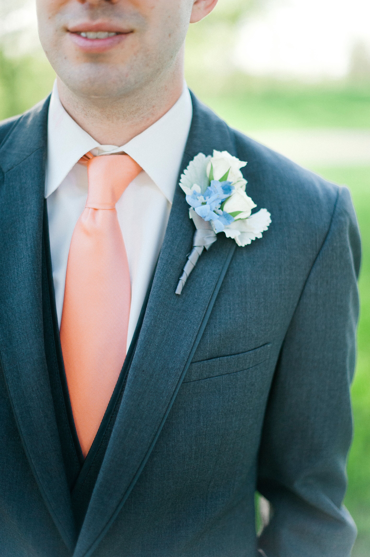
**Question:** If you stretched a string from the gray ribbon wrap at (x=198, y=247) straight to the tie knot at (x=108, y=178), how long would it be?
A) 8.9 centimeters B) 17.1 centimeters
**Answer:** A) 8.9 centimeters

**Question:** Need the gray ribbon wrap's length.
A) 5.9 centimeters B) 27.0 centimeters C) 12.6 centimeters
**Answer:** A) 5.9 centimeters

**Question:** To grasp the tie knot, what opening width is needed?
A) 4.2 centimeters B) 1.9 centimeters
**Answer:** A) 4.2 centimeters

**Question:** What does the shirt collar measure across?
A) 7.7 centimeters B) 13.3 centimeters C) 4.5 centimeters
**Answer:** B) 13.3 centimeters

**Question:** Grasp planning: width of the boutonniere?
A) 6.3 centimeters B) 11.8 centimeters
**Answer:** A) 6.3 centimeters

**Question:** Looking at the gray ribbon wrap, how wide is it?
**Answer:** 1.2 centimeters

